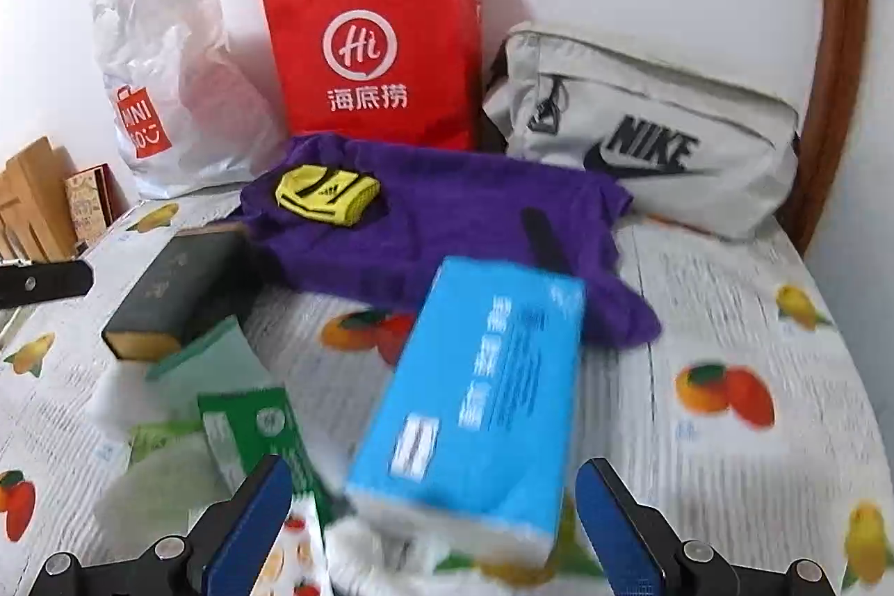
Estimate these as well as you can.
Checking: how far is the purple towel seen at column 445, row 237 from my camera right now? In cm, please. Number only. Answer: 36.4
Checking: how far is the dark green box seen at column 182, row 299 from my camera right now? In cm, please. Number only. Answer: 24.1
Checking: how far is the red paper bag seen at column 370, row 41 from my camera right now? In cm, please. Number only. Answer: 36.9
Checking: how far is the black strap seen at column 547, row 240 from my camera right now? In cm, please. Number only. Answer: 35.3
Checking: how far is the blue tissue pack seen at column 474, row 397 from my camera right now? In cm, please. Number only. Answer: 18.5
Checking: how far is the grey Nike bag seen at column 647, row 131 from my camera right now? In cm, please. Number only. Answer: 33.9
